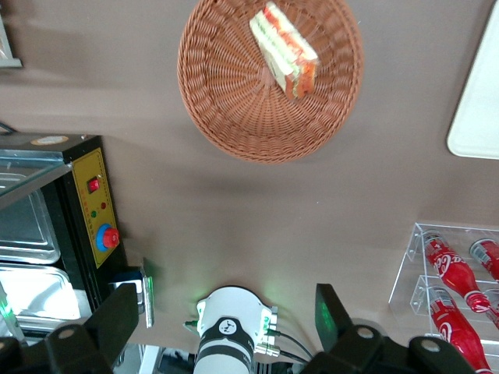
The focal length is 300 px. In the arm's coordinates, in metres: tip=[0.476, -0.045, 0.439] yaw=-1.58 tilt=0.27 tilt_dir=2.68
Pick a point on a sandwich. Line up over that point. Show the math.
Sandwich: at (282, 51)
Where the gripper would land: (270, 127)
Gap right in the image ~ 0.020 m
Gap up in the image ~ 0.125 m
Image right, in the arm's axes = (cos(yaw), sin(yaw)) = (cos(-1.58), sin(-1.58)) = (-0.009, -1.000)
Image up, in the arm's axes = (-sin(yaw), cos(yaw)) = (1.000, -0.009)
Move = gap right * image right + gap up * image up = 0.020 * (-0.009, -1.000) + 0.125 * (1.000, -0.009) = (0.125, -0.021) m
New position = tip + move = (0.476, -0.045) + (0.125, -0.021) = (0.601, -0.066) m
Distance to move = sqrt(0.125**2 + (-0.021)**2) = 0.127 m
Lined up already (within 0.02 m)? 0.127 >= 0.02, so no
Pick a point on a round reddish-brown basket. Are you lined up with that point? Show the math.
Round reddish-brown basket: at (233, 102)
Where the gripper would land: (270, 127)
Gap right in the image ~ -0.067 m
Gap up in the image ~ 0.045 m
Image right, in the arm's axes = (cos(yaw), sin(yaw)) = (cos(-1.58), sin(-1.58)) = (-0.009, -1.000)
Image up, in the arm's axes = (-sin(yaw), cos(yaw)) = (1.000, -0.009)
Move = gap right * image right + gap up * image up = -0.067 * (-0.009, -1.000) + 0.045 * (1.000, -0.009) = (0.046, 0.067) m
New position = tip + move = (0.476, -0.045) + (0.046, 0.067) = (0.522, 0.022) m
Distance to move = sqrt(0.046**2 + 0.067**2) = 0.081 m
Lined up (within 0.02 m)? 0.081 >= 0.02, so no
